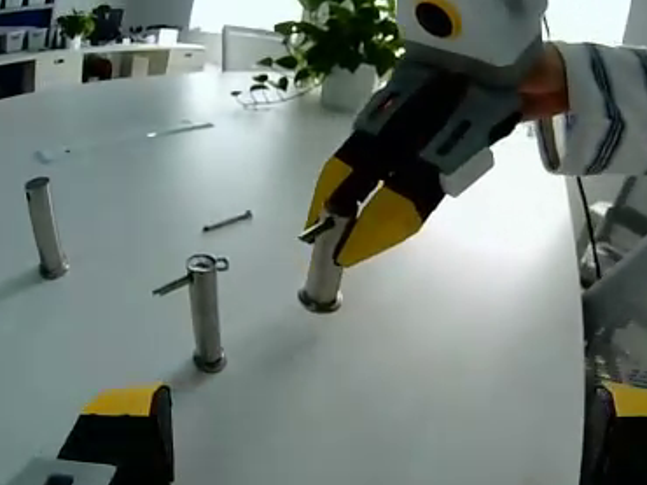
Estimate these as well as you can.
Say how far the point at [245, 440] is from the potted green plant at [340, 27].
approx. 33.4 inches

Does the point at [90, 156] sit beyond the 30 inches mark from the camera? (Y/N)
N

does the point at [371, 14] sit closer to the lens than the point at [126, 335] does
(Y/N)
N

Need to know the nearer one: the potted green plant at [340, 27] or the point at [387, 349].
the point at [387, 349]

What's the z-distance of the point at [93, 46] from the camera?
approx. 97.9 inches

